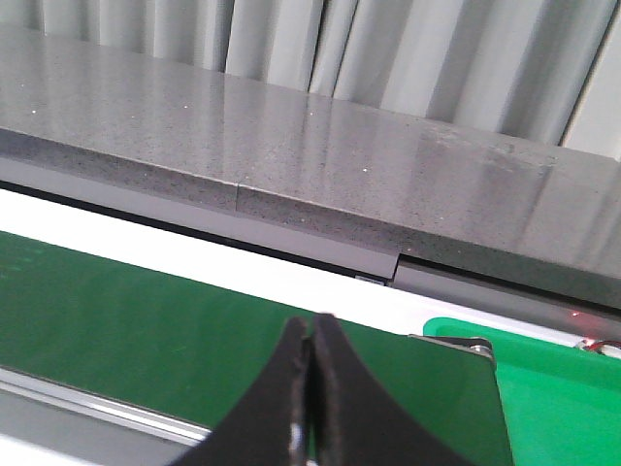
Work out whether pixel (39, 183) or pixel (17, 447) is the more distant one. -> pixel (39, 183)
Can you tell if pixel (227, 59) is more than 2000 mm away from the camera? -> nope
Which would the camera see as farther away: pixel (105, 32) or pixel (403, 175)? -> pixel (105, 32)
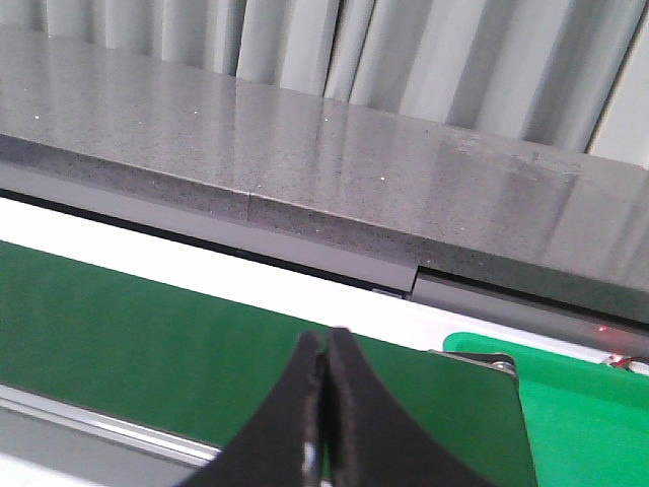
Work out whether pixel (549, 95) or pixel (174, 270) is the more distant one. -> pixel (549, 95)
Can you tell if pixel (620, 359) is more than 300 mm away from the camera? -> yep
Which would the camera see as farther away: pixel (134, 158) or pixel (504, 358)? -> pixel (134, 158)
